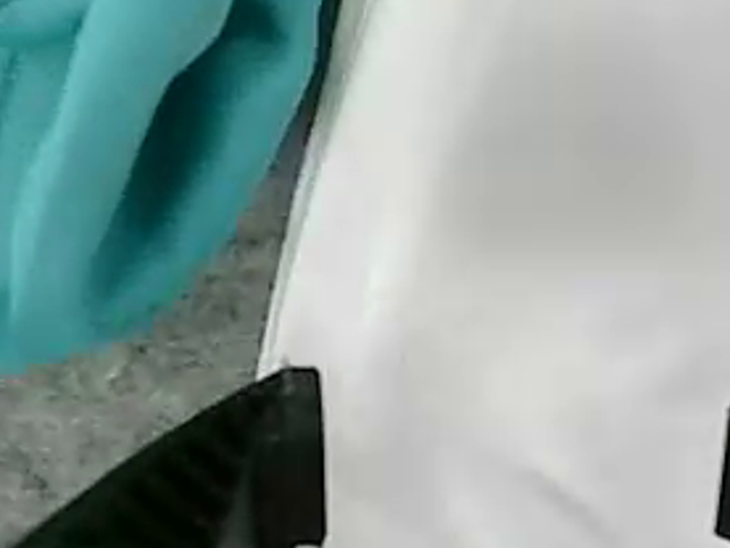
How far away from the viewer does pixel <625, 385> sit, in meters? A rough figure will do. 0.17 meters
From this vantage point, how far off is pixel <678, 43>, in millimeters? 146 millimeters
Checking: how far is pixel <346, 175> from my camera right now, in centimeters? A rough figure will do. 16 centimeters
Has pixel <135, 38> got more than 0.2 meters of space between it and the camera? no
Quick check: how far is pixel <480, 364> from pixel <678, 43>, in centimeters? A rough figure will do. 5 centimeters
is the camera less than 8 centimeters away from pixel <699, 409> no
